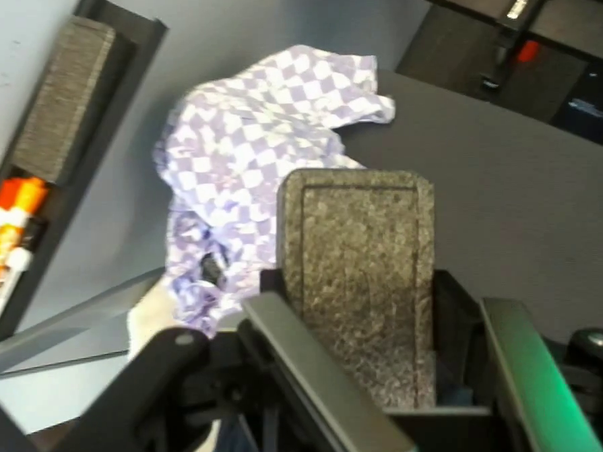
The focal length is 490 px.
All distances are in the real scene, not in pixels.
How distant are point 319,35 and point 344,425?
809 millimetres

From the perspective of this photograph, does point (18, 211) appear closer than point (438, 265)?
Yes

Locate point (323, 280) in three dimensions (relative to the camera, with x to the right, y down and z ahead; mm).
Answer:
(7, 18, 159)

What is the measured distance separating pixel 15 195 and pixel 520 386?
0.40 m

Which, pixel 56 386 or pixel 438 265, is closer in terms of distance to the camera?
pixel 438 265

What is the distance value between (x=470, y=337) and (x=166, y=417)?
0.09 meters

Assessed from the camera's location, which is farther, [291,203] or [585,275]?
[585,275]

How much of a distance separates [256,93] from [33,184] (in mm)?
213

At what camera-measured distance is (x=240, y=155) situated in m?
0.41

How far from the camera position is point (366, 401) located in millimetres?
87

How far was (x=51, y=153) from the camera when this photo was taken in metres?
0.38

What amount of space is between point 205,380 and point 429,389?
8.5cm

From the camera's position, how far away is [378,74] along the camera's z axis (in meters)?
0.49

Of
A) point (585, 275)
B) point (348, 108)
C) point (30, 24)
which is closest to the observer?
point (30, 24)

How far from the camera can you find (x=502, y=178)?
1.466ft

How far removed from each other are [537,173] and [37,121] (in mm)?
419

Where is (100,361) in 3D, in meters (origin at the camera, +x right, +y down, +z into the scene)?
(-0.313, 0.211, 0.748)

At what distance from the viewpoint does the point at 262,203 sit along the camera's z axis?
397 millimetres

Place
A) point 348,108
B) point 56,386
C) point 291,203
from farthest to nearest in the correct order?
point 56,386, point 348,108, point 291,203

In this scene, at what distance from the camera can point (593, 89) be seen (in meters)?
0.66

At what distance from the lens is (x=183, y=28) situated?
0.53 m

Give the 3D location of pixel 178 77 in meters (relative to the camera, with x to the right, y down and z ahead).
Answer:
(-0.141, -0.169, 0.556)

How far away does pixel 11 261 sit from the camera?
38.6 centimetres
